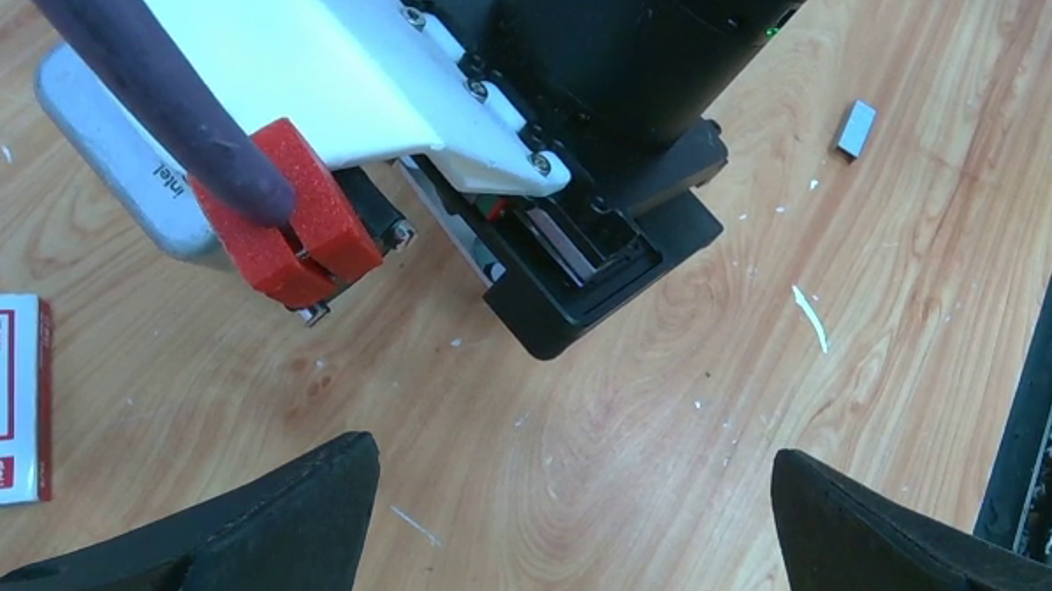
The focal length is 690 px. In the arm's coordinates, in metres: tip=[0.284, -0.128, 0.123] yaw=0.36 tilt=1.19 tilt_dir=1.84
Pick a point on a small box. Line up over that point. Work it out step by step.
Small box: at (25, 313)
Where the gripper would land: (506, 511)
Gap right in the image ≈ -0.163 m
Gap up in the image ≈ 0.054 m
Image right, in the arm's axes = (cos(yaw), sin(yaw)) = (cos(0.36), sin(0.36)) = (0.936, 0.352)
Image up, in the arm's axes = (-sin(yaw), cos(yaw)) = (-0.352, 0.936)
Move = gap right × image right + gap up × image up = -0.163 × (0.936, 0.352) + 0.054 × (-0.352, 0.936) = (-0.172, -0.007) m
Target = tip + move = (0.284, -0.128) + (-0.172, -0.007) = (0.112, -0.135) m
Length of the move = √((-0.172)² + (-0.007)²) = 0.172 m
Lined up before moving (within 0.02 m)? 0.172 ≥ 0.02, so no
